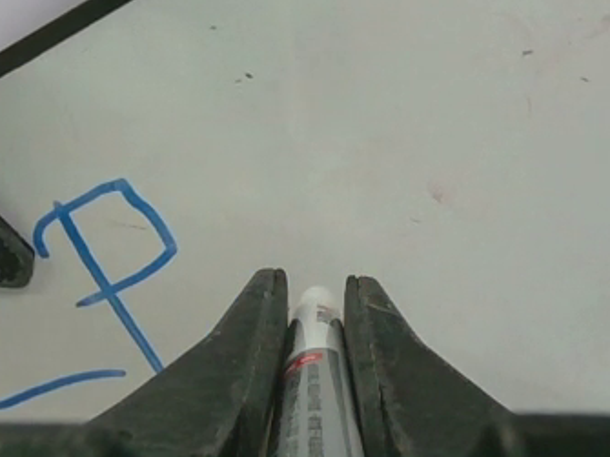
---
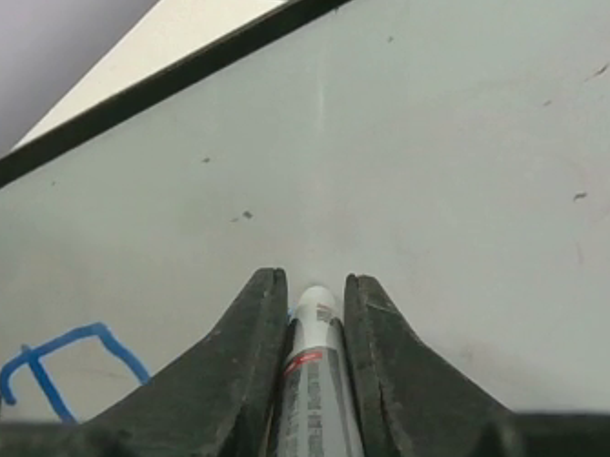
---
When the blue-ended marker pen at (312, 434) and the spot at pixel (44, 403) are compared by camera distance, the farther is the spot at pixel (44, 403).
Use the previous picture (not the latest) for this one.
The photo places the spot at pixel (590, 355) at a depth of 25 cm.
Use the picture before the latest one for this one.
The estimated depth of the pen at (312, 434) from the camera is 9 cm.
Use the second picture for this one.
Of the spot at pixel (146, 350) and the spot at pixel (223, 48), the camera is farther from the spot at pixel (146, 350).
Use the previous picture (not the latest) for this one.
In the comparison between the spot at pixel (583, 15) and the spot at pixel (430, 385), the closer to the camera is the spot at pixel (430, 385).
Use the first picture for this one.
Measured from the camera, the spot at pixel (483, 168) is 23 cm away.
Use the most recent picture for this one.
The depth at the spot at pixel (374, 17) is 17 cm.
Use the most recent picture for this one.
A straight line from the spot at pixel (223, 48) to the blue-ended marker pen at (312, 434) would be 10 cm long.
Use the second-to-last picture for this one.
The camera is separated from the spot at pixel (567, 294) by 25 cm.
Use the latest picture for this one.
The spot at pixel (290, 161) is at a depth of 18 cm.
